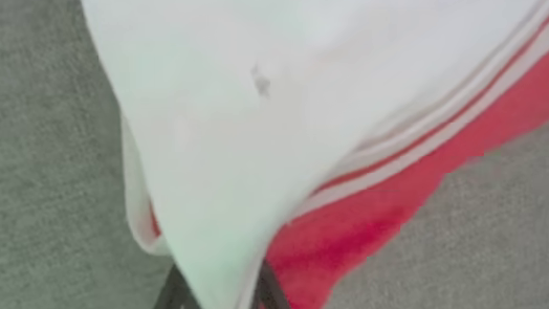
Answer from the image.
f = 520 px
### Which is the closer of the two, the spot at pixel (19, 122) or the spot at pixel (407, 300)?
the spot at pixel (19, 122)

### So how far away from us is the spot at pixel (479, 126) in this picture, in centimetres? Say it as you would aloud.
fourteen centimetres

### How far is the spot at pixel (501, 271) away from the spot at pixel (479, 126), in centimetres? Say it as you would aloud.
five centimetres

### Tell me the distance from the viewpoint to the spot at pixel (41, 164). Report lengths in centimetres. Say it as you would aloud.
twelve centimetres

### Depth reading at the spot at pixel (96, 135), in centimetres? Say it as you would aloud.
twelve centimetres

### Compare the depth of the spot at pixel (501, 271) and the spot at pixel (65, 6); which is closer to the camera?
the spot at pixel (65, 6)

